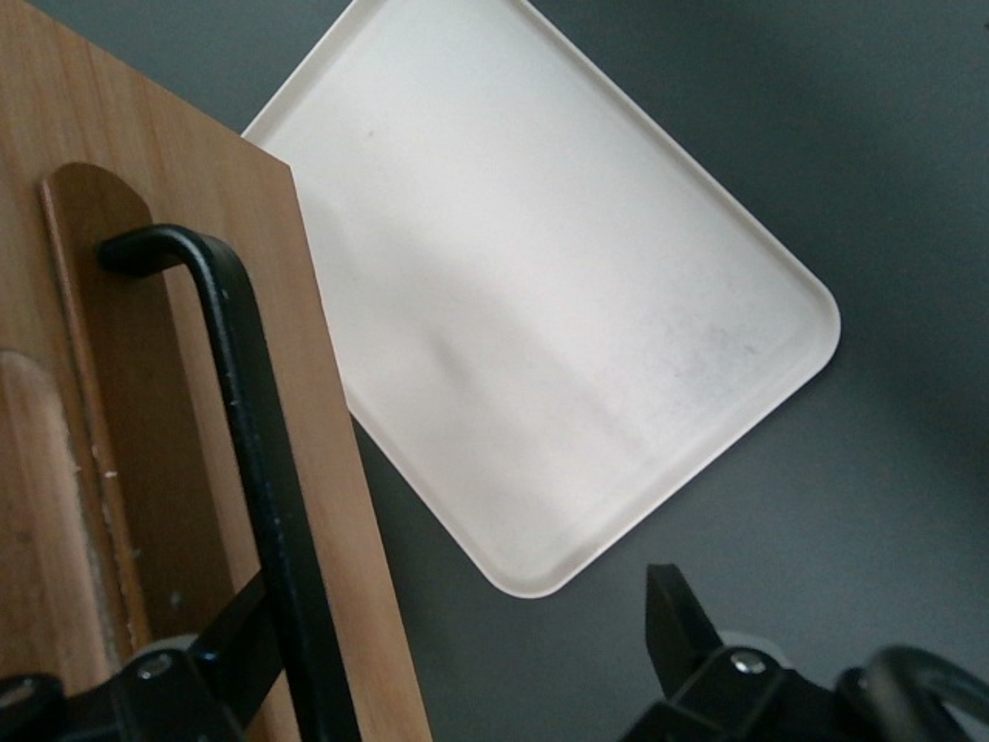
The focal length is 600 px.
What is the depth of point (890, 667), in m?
0.091
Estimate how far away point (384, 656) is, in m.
0.209
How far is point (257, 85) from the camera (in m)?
0.430
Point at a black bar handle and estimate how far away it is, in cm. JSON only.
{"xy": [149, 251], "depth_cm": 14.0}
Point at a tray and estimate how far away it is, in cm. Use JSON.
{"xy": [564, 320], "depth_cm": 37.9}
